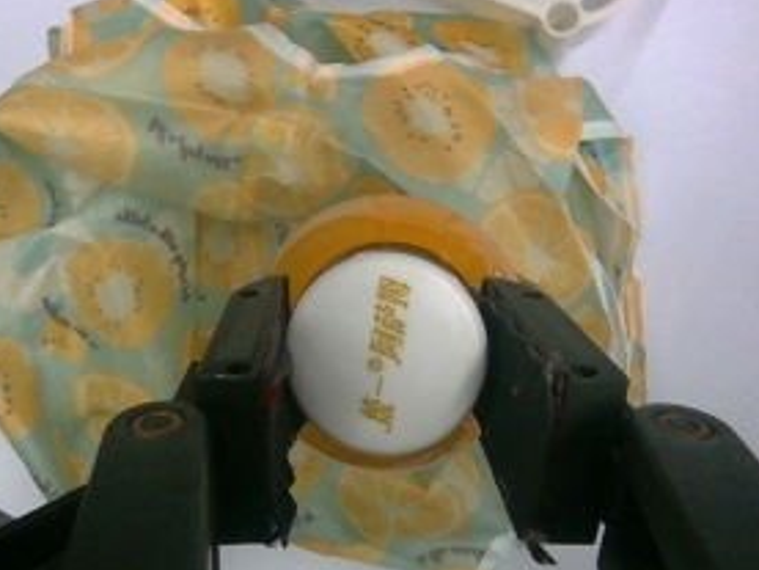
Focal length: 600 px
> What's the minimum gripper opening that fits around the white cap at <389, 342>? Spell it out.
Three centimetres.
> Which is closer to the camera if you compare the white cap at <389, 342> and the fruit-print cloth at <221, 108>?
The white cap.
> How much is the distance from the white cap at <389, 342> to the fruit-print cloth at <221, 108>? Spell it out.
Sixteen centimetres.
